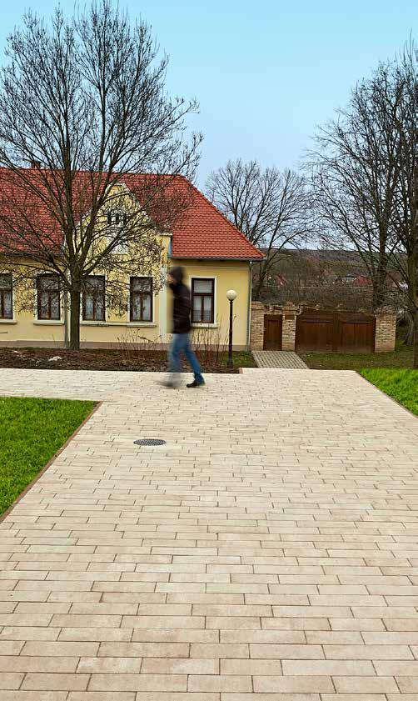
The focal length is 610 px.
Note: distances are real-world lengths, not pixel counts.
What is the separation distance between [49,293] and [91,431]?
14883 millimetres

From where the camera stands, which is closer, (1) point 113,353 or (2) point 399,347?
(1) point 113,353

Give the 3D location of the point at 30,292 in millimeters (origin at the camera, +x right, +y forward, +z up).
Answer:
(-6769, 22938, 2209)

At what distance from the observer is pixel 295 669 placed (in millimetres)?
3104

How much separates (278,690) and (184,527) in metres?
2.01

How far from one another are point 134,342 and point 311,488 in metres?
19.0

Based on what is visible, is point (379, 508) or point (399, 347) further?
point (399, 347)

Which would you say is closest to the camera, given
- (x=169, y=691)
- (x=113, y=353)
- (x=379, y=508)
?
(x=169, y=691)

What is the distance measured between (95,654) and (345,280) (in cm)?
2722

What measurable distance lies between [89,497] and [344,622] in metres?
2.73

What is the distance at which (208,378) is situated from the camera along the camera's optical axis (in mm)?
12617

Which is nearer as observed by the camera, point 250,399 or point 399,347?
point 250,399

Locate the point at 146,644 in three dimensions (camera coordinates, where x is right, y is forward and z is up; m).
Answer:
(-0.34, 3.28, -1.59)

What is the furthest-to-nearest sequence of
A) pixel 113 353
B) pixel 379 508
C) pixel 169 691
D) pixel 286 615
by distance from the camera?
pixel 113 353
pixel 379 508
pixel 286 615
pixel 169 691

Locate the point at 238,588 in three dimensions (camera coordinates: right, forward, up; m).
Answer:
(0.19, 3.91, -1.53)

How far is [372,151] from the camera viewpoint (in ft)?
70.9

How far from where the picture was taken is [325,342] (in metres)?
26.9

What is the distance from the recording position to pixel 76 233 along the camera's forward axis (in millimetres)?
19406

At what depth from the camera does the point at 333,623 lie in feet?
11.5

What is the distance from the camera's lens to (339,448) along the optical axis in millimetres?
7418

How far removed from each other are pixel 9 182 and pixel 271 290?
30503mm

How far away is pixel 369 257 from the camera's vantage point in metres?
23.3

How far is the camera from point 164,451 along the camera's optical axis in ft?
23.2
